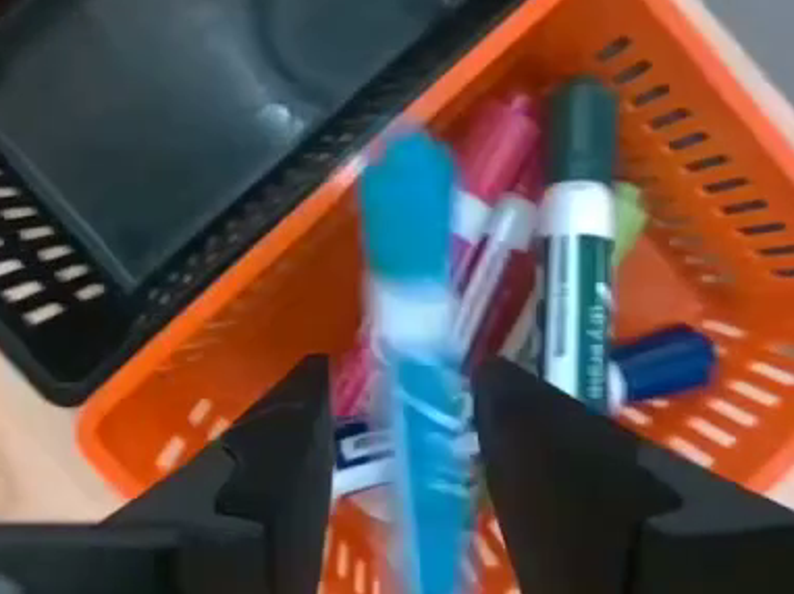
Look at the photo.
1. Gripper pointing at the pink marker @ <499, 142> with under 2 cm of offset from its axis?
nope
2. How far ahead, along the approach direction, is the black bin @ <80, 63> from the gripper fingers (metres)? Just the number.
0.097
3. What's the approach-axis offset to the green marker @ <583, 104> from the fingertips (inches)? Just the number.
2.6
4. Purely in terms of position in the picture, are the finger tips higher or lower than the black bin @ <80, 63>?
lower
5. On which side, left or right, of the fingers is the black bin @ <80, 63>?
left
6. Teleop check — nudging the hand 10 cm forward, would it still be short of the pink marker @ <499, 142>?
nope
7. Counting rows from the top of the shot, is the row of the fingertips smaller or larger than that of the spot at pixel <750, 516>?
smaller
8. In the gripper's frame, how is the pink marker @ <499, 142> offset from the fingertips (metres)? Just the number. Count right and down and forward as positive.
0.029, -0.024, 0.072
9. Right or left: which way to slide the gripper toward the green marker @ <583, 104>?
right
